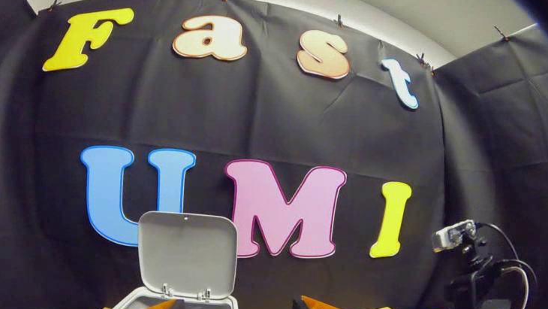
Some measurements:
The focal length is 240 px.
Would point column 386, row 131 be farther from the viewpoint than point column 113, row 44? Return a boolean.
True
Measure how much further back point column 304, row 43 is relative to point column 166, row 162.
196mm.
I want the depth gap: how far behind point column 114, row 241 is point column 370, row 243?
194mm.
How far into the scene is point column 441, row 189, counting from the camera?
820mm.
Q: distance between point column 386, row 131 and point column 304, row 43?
447mm.
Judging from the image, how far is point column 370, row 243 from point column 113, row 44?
1130mm.
